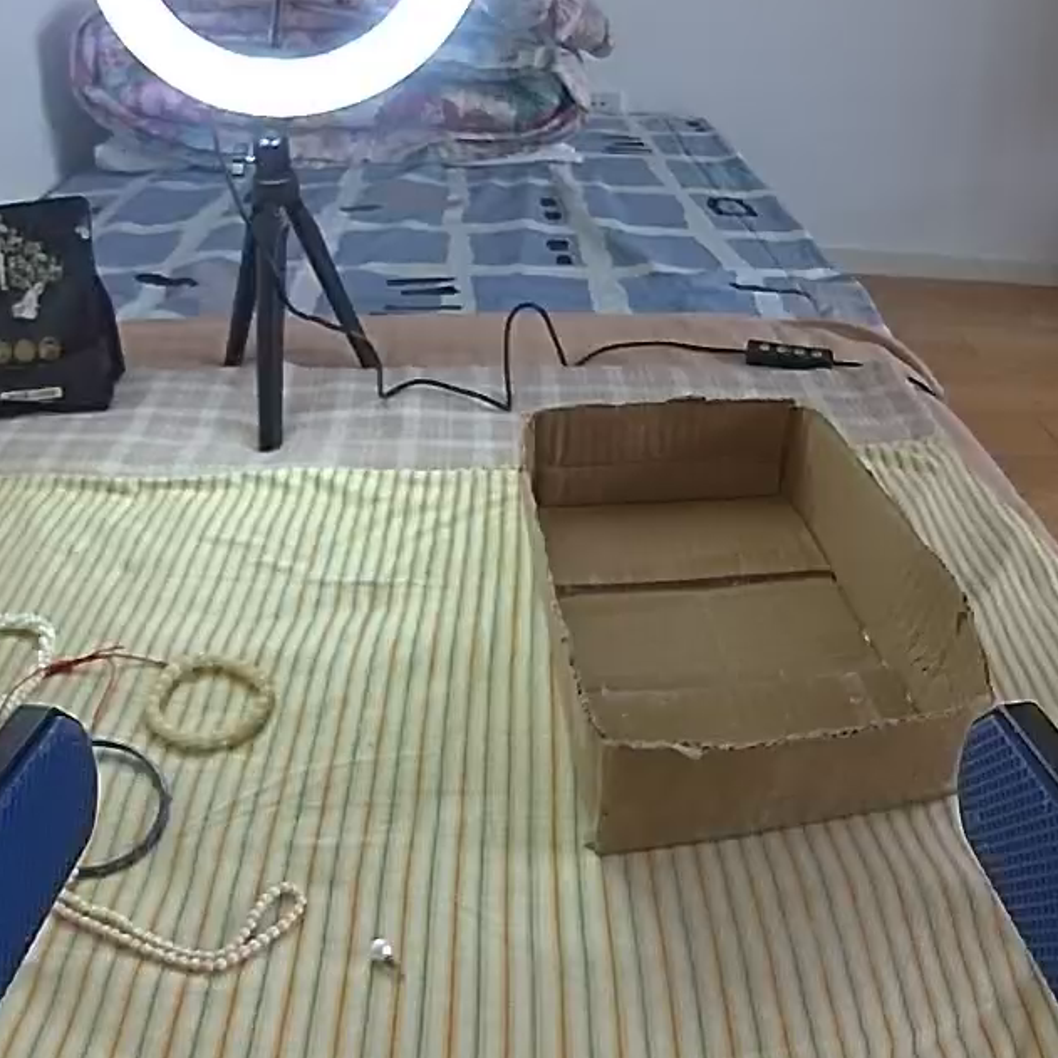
Q: Hey, how wide's the cardboard box at 777,656? A rough figure will do. Say it as you would aloud.
A: one hundred eighty-five millimetres
Q: Given the black tripod at 274,217 and the cardboard box at 777,656, return the one farther from the camera.
A: the black tripod
Q: how far is the black tripod at 274,217 from the cardboard box at 777,656 in real life
A rough figure will do. Say it as you would aloud.
A: four hundred twenty-six millimetres
